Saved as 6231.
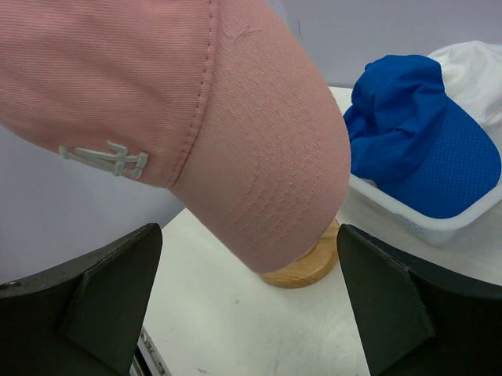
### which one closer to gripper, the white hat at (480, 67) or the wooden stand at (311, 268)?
the wooden stand

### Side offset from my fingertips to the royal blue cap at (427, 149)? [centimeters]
right: 22.5 cm

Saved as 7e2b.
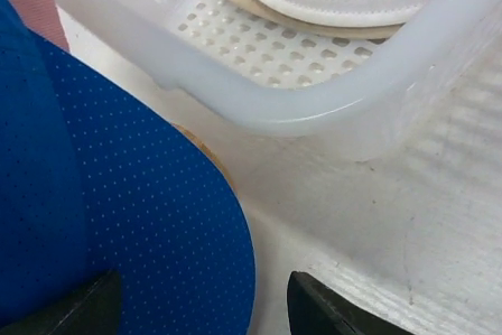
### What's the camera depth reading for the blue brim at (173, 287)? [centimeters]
15.9 cm

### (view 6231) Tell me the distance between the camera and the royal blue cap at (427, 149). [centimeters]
38.1 cm

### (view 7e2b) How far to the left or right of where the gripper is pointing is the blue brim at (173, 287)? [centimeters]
left: 0.8 cm

